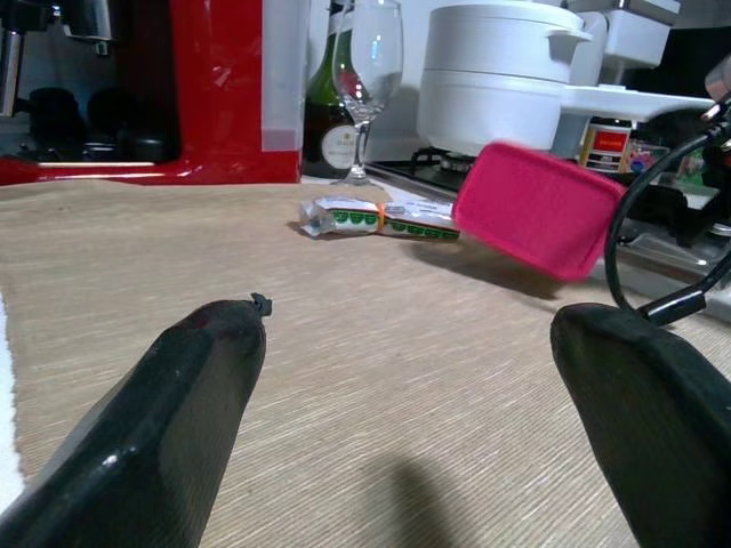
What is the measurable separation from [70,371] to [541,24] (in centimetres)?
56.5

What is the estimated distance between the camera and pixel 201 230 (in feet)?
1.122

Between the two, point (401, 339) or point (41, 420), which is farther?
point (401, 339)

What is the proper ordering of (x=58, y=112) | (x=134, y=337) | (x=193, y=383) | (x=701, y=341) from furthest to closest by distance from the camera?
1. (x=58, y=112)
2. (x=701, y=341)
3. (x=134, y=337)
4. (x=193, y=383)

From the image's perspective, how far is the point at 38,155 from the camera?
1.243 feet

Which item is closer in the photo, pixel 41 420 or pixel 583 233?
pixel 41 420

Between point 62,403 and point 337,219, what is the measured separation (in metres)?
0.224

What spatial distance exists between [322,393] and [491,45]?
50.0 centimetres

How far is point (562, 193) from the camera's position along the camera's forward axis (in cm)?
26.1

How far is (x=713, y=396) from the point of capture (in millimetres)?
62

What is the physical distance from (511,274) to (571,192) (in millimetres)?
73

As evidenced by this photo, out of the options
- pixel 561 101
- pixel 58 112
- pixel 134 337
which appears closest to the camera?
pixel 134 337

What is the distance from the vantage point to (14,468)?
0.130 metres

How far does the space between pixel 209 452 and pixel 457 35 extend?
1.919 feet

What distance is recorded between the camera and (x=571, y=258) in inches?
10.32

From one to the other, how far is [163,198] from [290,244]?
0.117m

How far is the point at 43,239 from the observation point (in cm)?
28.9

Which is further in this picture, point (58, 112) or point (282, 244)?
point (58, 112)

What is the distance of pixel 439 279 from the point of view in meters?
0.297

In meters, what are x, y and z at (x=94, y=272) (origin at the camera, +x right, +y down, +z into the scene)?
(-0.153, -0.001, 0.256)

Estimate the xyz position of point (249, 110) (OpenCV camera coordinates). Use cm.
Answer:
(-10.3, -14.0, 39.5)

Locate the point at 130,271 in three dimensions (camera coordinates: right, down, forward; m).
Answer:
(-0.136, -0.002, 0.262)

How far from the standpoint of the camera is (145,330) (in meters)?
0.204
